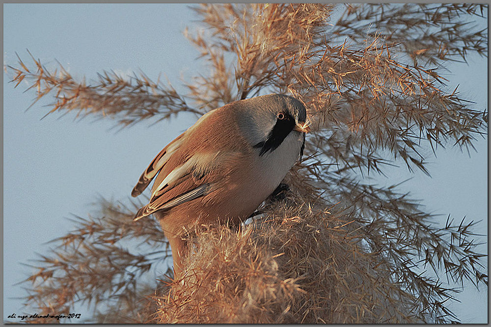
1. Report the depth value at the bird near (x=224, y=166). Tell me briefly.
26.8 cm.
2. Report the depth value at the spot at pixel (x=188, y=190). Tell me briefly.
27.5 cm.
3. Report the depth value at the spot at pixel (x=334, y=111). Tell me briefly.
27.8 cm.
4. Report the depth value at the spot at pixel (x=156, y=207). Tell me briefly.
27.9 cm.
